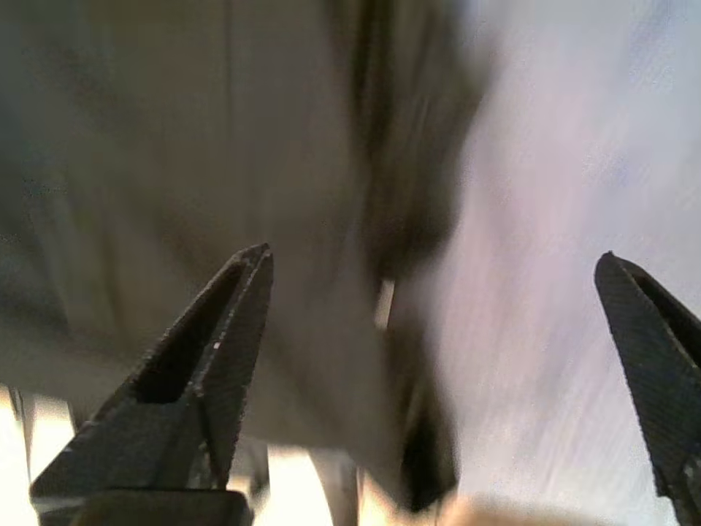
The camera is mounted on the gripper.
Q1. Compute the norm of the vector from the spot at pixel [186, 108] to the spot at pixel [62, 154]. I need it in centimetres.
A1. Approx. 6.7cm

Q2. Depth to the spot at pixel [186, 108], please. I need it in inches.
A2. Approx. 8.3in

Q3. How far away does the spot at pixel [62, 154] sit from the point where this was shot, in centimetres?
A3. Approx. 22.9cm

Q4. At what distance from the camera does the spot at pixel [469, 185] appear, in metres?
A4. Approx. 0.200m

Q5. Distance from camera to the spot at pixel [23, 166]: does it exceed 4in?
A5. Yes

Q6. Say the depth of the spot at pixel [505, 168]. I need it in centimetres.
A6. Approx. 19.4cm

